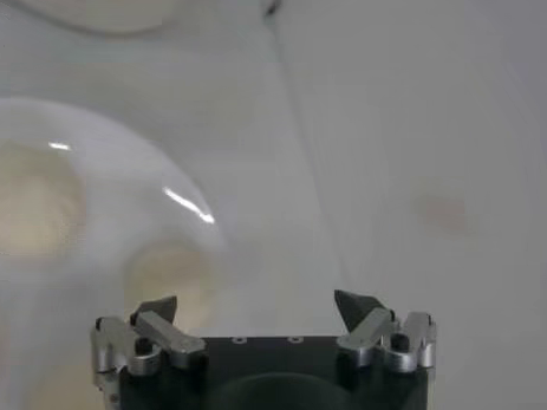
Need depth of point (455, 275) from the camera.
Answer: about 458 millimeters
Taking depth into account, what's the distance between point (222, 105) and point (96, 163)?
Answer: about 205 millimeters
What's the depth to point (56, 202)?
Answer: about 299 millimeters
Point (222, 105) — depth?
Answer: about 489 millimeters
Depth reading at point (284, 109)?
Answer: about 581 millimeters
Report the point-to-point distance between point (56, 202) and point (284, 109).
Answer: about 367 millimeters
